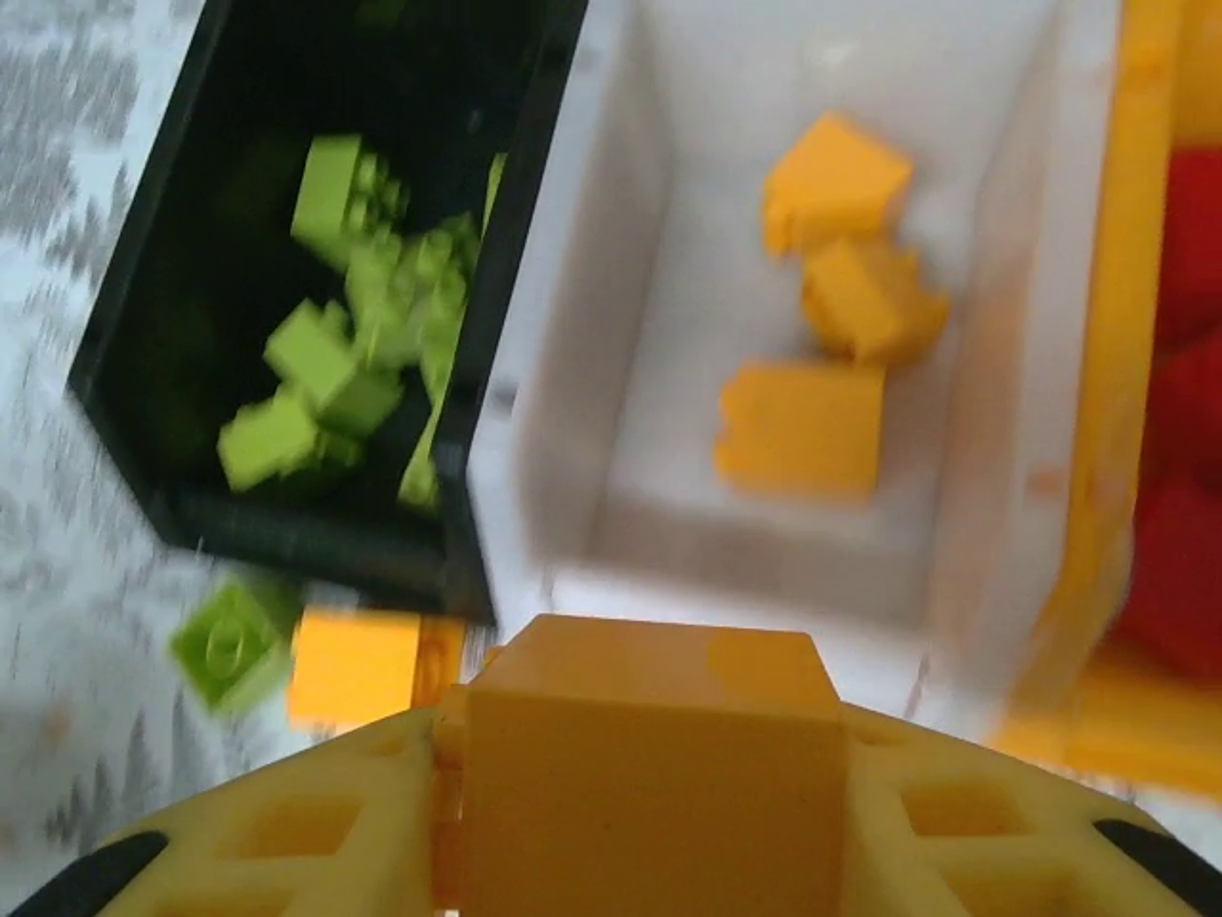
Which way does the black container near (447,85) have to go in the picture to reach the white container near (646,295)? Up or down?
down
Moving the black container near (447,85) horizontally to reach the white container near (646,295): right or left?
right
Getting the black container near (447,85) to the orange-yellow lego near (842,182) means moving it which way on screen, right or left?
right
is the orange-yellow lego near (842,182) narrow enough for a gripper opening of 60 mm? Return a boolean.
True
